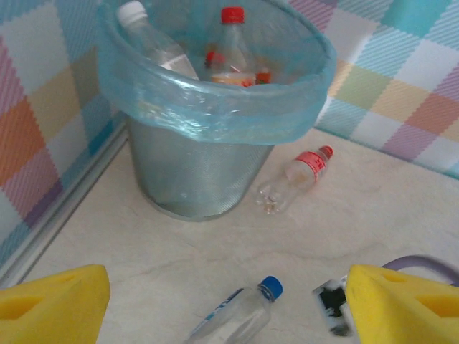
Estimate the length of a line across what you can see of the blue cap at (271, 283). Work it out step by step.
Real size ≈ 2.9 cm
Edge pixels: (266, 278), (280, 294)
Size in the image = √((280 - 266)² + (294 - 278)²) = 21 px
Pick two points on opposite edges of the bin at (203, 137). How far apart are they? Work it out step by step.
Real size ≈ 20.9 cm
Edge pixels: (122, 110), (319, 110)
Size in the image = 319 - 122 = 197 px
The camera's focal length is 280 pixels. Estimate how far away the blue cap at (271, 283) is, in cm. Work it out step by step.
Depth = focal length · real size / size in the image = 280 · 2.9 / 21 = 38.7 cm
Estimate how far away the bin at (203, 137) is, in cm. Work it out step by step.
Depth = focal length · real size / size in the image = 280 · 20.9 / 197 = 29.7 cm
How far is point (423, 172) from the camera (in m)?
0.683
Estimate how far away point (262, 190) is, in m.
0.480
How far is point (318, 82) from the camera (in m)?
0.280
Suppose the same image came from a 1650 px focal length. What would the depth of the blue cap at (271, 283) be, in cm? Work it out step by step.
Depth = focal length · real size / size in the image = 1650 · 2.9 / 21 = 227.9 cm
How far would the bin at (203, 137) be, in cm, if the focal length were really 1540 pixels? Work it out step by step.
Depth = focal length · real size / size in the image = 1540 · 20.9 / 197 = 163.4 cm
